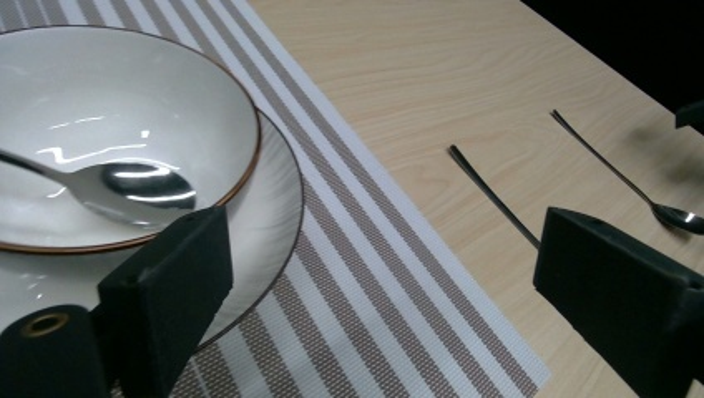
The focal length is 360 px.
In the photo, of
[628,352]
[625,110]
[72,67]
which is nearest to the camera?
[628,352]

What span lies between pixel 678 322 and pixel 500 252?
0.651 feet

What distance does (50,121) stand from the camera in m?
0.155

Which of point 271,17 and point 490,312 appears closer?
point 490,312

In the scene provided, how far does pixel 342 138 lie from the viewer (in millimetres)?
276

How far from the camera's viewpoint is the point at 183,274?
71mm

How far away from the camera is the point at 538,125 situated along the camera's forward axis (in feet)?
1.243

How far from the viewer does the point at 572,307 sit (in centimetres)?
8.6

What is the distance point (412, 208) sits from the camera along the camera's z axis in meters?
0.255

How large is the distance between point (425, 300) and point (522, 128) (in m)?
0.239

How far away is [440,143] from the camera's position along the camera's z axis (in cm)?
30.9

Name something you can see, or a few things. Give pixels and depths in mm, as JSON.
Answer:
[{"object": "metal spoon", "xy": [141, 184], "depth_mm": 172}, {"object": "striped placemat", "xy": [374, 317], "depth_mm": 197}, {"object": "white plate", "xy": [274, 206], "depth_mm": 203}, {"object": "white bowl", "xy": [125, 100], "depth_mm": 167}]

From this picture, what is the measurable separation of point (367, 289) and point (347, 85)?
0.190 metres

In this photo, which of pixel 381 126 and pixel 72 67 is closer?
pixel 72 67

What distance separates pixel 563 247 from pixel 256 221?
15.2 centimetres

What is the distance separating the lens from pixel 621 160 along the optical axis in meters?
0.387

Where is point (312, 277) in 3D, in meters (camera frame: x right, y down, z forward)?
(-0.022, 0.044, 0.200)

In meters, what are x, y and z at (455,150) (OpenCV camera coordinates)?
(0.087, -0.042, 0.304)
